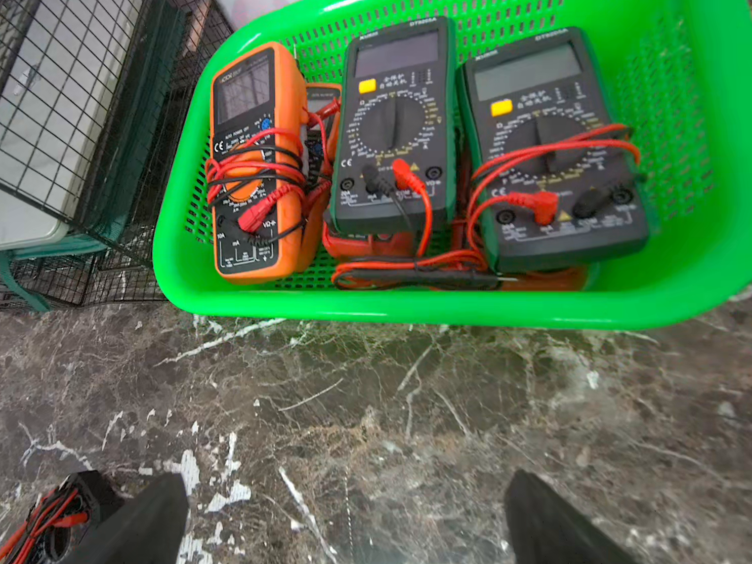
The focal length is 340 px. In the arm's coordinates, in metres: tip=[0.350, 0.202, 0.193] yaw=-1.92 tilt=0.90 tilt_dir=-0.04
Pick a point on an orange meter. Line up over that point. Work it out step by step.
Orange meter: at (256, 162)
Spot straight below the gripper: (433, 463)
Gap right in the picture: about -0.093 m
Gap up in the picture: about 0.189 m
Picture right, in the arm's axes = (cos(yaw), sin(yaw)) = (cos(-1.92), sin(-1.92)) = (-0.342, -0.940)
Picture up, in the arm's axes = (-sin(yaw), cos(yaw)) = (0.940, -0.342)
Move = gap right * picture right + gap up * picture up = -0.093 * (-0.342, -0.940) + 0.189 * (0.940, -0.342) = (0.209, 0.023) m
New position = tip + move = (0.350, 0.202) + (0.209, 0.023) = (0.559, 0.225) m
Length of the move = sqrt(0.209^2 + 0.023^2) = 0.210 m
Lined up before the move (within 0.02 m)? 0.210 >= 0.02, so no
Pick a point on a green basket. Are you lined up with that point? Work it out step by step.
Green basket: at (388, 310)
Spot straight below the gripper: (433, 463)
Gap right in the picture: about -0.005 m
Gap up in the picture: about 0.079 m
Picture right, in the arm's axes = (cos(yaw), sin(yaw)) = (cos(-1.92), sin(-1.92)) = (-0.342, -0.940)
Picture up, in the arm's axes = (-sin(yaw), cos(yaw)) = (0.940, -0.342)
Move = gap right * picture right + gap up * picture up = -0.005 * (-0.342, -0.940) + 0.079 * (0.940, -0.342) = (0.076, -0.022) m
New position = tip + move = (0.350, 0.202) + (0.076, -0.022) = (0.426, 0.180) m
Length of the move = sqrt(0.076^2 + (-0.022)^2) = 0.079 m
Lined up (within 0.02 m)? 0.079 >= 0.02, so no
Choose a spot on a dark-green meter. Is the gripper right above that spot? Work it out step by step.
Dark-green meter: at (392, 125)
Spot straight below the gripper: (433, 463)
Gap right in the picture: about 0.005 m (measured in the arm's xy plane; from this camera angle, the point appears left of the landing spot)
Gap up in the picture: about 0.196 m
Picture right, in the arm's axes = (cos(yaw), sin(yaw)) = (cos(-1.92), sin(-1.92)) = (-0.342, -0.940)
Picture up, in the arm's axes = (-sin(yaw), cos(yaw)) = (0.940, -0.342)
Move = gap right * picture right + gap up * picture up = 0.005 * (-0.342, -0.940) + 0.196 * (0.940, -0.342) = (0.183, -0.072) m
New position = tip + move = (0.350, 0.202) + (0.183, -0.072) = (0.533, 0.130) m
Length of the move = sqrt(0.183^2 + (-0.072)^2) = 0.197 m
Lined up (within 0.02 m)? 0.197 >= 0.02, so no
